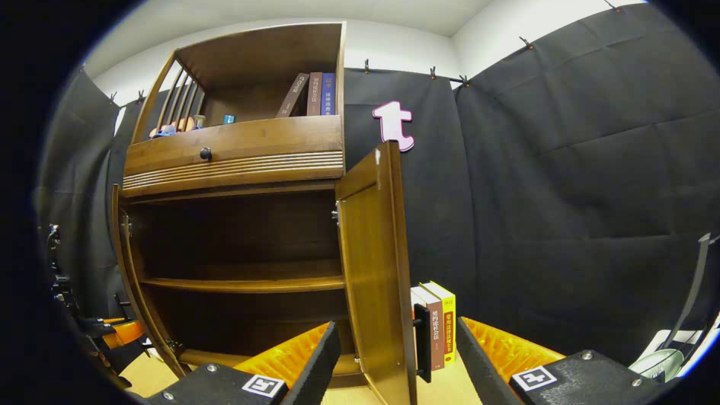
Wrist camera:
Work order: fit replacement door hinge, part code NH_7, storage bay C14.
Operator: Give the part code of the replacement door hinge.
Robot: NH_7
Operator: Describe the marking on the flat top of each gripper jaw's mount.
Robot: Each one has a square black-and-white marker on it.
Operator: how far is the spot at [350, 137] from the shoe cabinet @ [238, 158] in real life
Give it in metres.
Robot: 0.709 m.
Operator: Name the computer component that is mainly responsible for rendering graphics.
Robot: The GPU (graphics processing unit)
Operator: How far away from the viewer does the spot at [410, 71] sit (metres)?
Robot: 1.274 m.
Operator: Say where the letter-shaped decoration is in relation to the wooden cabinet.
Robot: The letter-shaped decoration is on the black curtain, just to the right of the wooden cabinet's upper part.
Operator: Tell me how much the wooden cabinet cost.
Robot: I can't tell what the cabinet cost from a photo.
